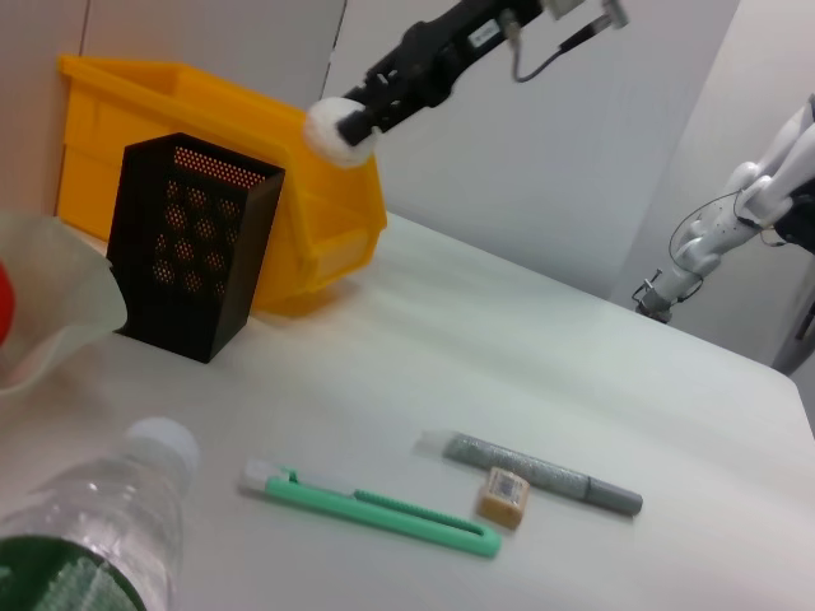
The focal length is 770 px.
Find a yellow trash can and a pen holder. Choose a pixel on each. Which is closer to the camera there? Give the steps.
Yellow trash can: pixel (122, 102), depth: about 52.6 cm
Pen holder: pixel (196, 203), depth: about 42.4 cm
Compare the depths: 42.4 < 52.6
Closer to the camera: pen holder
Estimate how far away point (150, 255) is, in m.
0.439
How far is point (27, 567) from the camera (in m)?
0.206
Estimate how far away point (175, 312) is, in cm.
44.9
